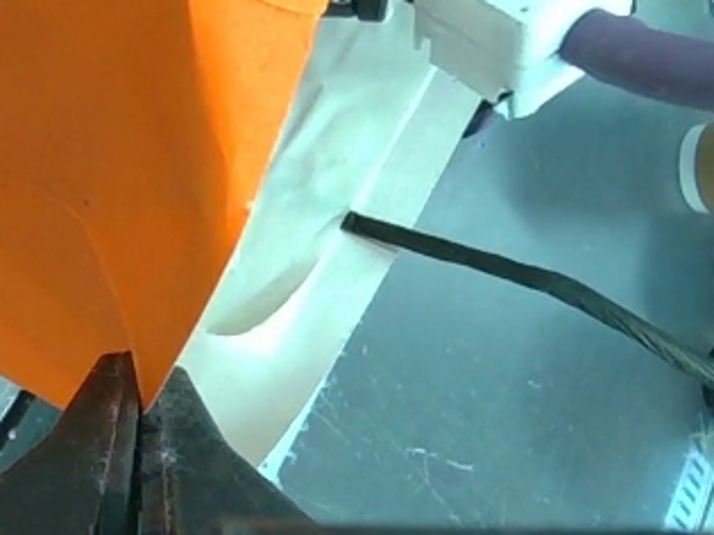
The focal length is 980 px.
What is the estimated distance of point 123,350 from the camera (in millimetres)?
132

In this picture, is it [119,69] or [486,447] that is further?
[486,447]

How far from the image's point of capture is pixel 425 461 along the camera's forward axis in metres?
0.536

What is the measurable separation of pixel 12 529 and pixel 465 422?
49.6 cm

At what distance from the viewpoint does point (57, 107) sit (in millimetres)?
98

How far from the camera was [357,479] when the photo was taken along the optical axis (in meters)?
0.495

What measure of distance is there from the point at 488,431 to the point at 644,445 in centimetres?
18.1

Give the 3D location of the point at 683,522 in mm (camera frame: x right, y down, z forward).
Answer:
(223, 179, 751)

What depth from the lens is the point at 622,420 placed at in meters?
0.689

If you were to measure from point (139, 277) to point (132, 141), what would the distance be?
0.024 m

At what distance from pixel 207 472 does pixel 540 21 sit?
0.197 ft

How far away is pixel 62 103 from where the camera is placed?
0.097 metres

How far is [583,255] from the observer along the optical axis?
25.74 inches

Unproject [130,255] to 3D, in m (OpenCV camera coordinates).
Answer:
(-0.027, -0.001, 0.113)

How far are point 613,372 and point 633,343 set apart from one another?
0.032 m

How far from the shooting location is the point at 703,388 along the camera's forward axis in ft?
2.537

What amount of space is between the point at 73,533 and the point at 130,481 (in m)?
0.022

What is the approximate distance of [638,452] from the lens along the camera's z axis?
706 mm

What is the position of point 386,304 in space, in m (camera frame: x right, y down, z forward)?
(0.012, 0.019, 0.511)

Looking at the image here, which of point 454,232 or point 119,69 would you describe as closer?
point 119,69
